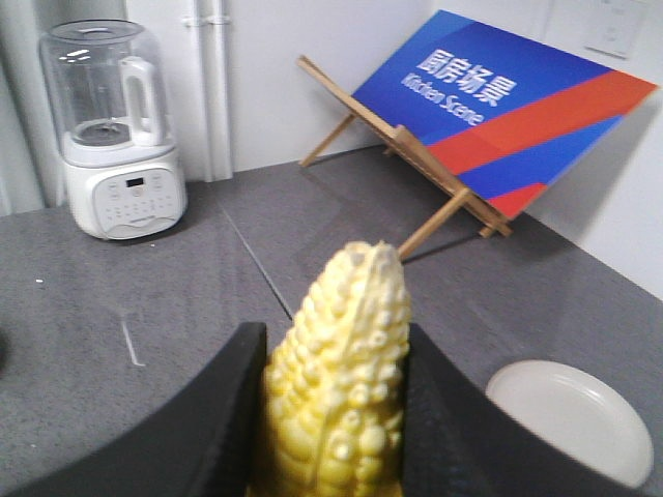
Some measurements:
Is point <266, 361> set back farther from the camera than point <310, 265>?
no

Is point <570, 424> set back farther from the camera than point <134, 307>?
no

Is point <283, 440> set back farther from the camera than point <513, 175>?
no

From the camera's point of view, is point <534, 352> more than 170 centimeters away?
no

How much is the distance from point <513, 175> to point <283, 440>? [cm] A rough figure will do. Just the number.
84

